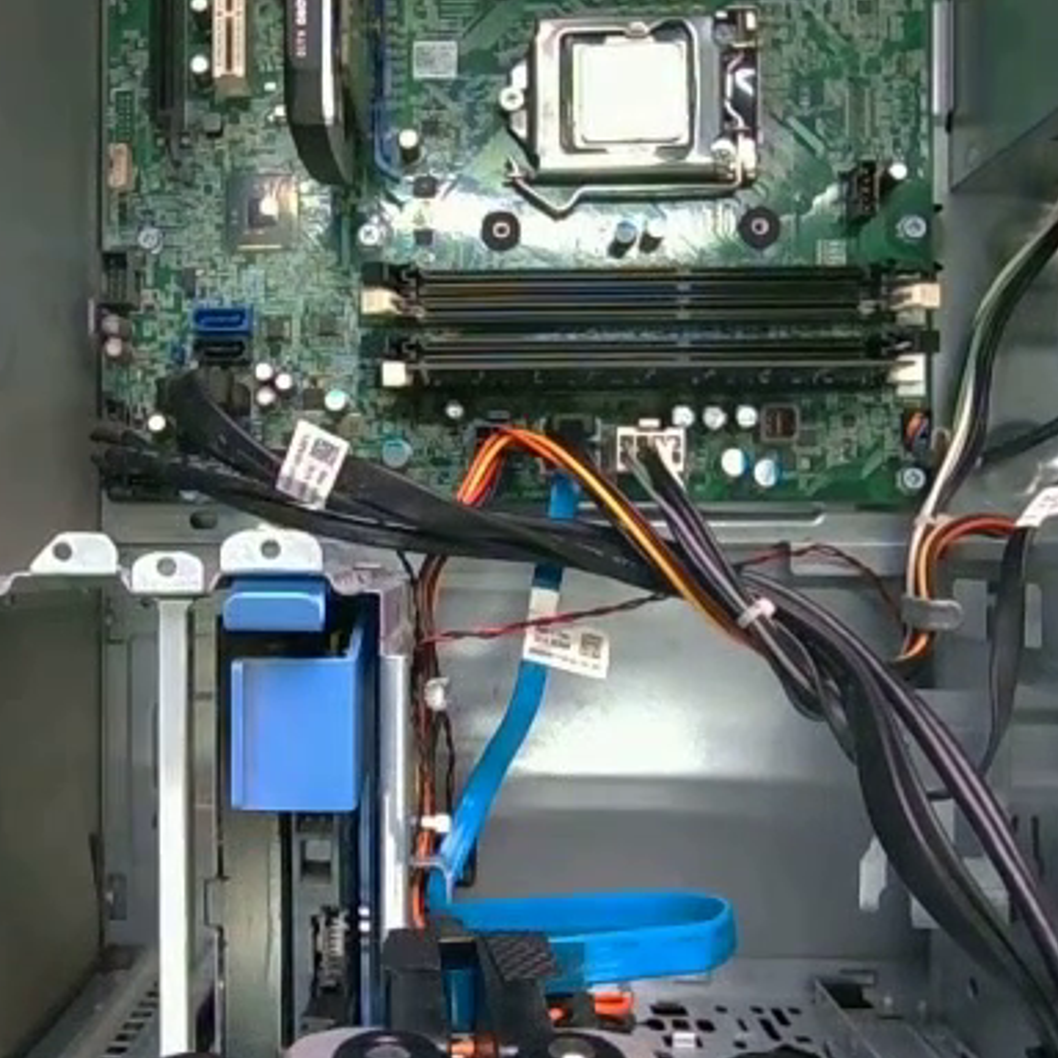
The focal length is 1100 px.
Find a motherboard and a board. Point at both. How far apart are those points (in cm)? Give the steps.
Motherboard: at (472, 158), depth ≈ 32.7 cm
Board: at (216, 216), depth ≈ 33.2 cm
Offset in the image plane ≈ 7.9 cm
Depth offset = 33.2 − 32.7 = 0.5 cm
Distance = √(offset in the image plane² + depth offset²) = √(7.9² + 0.5²) = 7.9 cm
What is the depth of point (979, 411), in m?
0.314
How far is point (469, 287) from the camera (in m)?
0.320
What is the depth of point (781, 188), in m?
0.321
